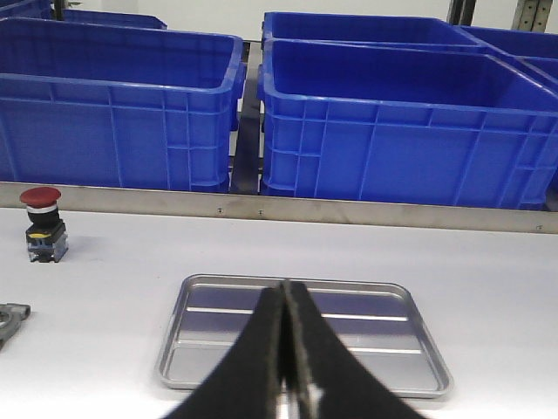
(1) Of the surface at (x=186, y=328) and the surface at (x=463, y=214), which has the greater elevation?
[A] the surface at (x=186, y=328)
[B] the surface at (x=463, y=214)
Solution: B
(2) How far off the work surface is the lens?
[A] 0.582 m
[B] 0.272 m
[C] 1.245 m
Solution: B
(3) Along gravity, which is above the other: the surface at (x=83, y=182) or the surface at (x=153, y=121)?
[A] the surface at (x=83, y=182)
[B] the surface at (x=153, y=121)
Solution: B
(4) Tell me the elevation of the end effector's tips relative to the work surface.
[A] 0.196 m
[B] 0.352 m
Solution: A
